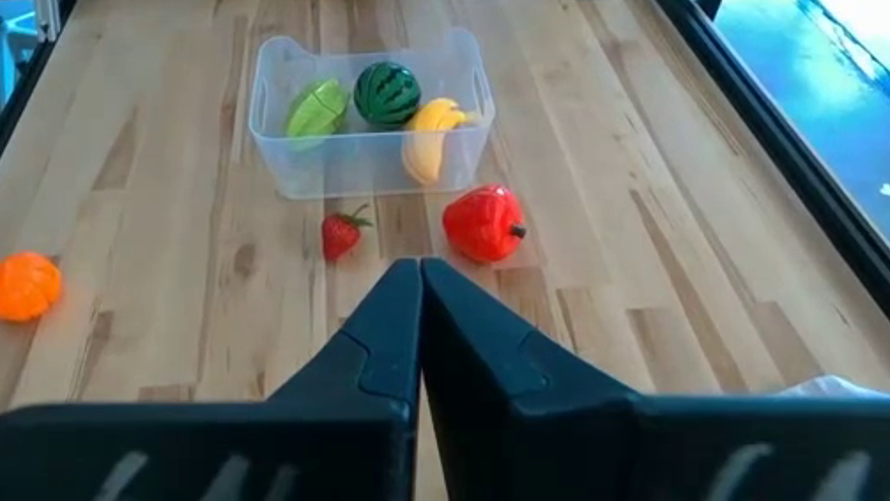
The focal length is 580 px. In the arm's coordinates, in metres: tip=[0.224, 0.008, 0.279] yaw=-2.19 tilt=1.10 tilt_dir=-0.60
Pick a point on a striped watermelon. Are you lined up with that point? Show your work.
Striped watermelon: pixel (388, 94)
Spot straight below the gripper: below the picture
Offset right in the picture ~ -0.004 m
Offset up in the picture ~ 0.361 m
Picture right, in the arm's axes = (cos(yaw), sin(yaw)) = (cos(-2.19), sin(-2.19)) = (-0.580, -0.814)
Picture up, in the arm's axes = (-sin(yaw), cos(yaw)) = (0.814, -0.580)
Move = offset right * picture right + offset up * picture up = -0.004 * (-0.580, -0.814) + 0.361 * (0.814, -0.580) = (0.296, -0.206) m
Target = tip + move = (0.224, 0.008) + (0.296, -0.206) = (0.520, -0.198) m
Length of the move = sqrt(0.296**2 + (-0.206)**2) = 0.361 m
Lined up (within 0.02 m)? 0.361 >= 0.02, so no
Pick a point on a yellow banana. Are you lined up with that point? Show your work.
Yellow banana: pixel (420, 149)
Spot straight below the gripper: below the picture
Offset right in the picture ~ 0.020 m
Offset up in the picture ~ 0.277 m
Picture right, in the arm's axes = (cos(yaw), sin(yaw)) = (cos(-2.19), sin(-2.19)) = (-0.580, -0.814)
Picture up, in the arm's axes = (-sin(yaw), cos(yaw)) = (0.814, -0.580)
Move = offset right * picture right + offset up * picture up = 0.020 * (-0.580, -0.814) + 0.277 * (0.814, -0.580) = (0.214, -0.177) m
Target = tip + move = (0.224, 0.008) + (0.214, -0.177) = (0.438, -0.169) m
Length of the move = sqrt(0.214**2 + (-0.177)**2) = 0.278 m
Lined up (within 0.02 m)? 0.278 >= 0.02, so no
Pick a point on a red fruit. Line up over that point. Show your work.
Red fruit: pixel (342, 234)
Spot straight below the gripper: below the picture
Offset right in the picture ~ -0.043 m
Offset up in the picture ~ 0.221 m
Picture right, in the arm's axes = (cos(yaw), sin(yaw)) = (cos(-2.19), sin(-2.19)) = (-0.580, -0.814)
Picture up, in the arm's axes = (-sin(yaw), cos(yaw)) = (0.814, -0.580)
Move = offset right * picture right + offset up * picture up = -0.043 * (-0.580, -0.814) + 0.221 * (0.814, -0.580) = (0.205, -0.093) m
Target = tip + move = (0.224, 0.008) + (0.205, -0.093) = (0.429, -0.085) m
Length of the move = sqrt(0.205**2 + (-0.093)**2) = 0.225 m
Already lined up (within 0.02 m)? 0.225 >= 0.02, so no
